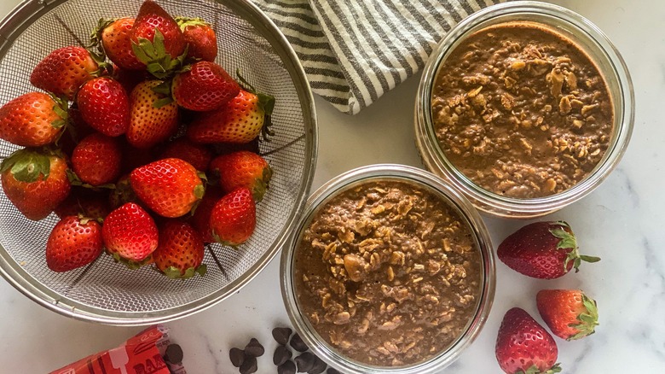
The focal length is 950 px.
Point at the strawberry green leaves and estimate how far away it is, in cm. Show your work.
Location: (158, 56)
Edges: (132, 43), (177, 70)
Apparent size = √((177 - 132)² + (70 - 43)²) = 52 px
Real size ≈ 2.1 cm
Depth = focal length · real size / apparent size = 950 · 2.1 / 52 = 38.4 cm
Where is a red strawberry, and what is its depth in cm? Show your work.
Location: (542, 250)
Edges: (497, 249), (599, 259)
Apparent size = √((599 - 497)² + (259 - 249)²) = 102 px
Real size ≈ 4.9 cm
Depth = focal length · real size / apparent size = 950 · 4.9 / 102 = 45.6 cm
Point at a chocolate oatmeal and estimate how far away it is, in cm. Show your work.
Location: (389, 273)
Edges: (309, 227), (469, 321)
Apparent size = √((469 - 309)² + (321 - 227)²) = 186 px
Real size ≈ 8.5 cm
Depth = focal length · real size / apparent size = 950 · 8.5 / 186 = 43.4 cm
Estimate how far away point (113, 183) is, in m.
0.405
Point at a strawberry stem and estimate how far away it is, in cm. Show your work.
Location: (569, 243)
Edges: (555, 222), (579, 270)
Apparent size = √((579 - 555)² + (270 - 222)²) = 54 px
Real size ≈ 2.5 cm
Depth = focal length · real size / apparent size = 950 · 2.5 / 54 = 44.0 cm
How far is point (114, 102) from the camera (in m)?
0.387
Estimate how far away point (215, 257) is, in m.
0.429
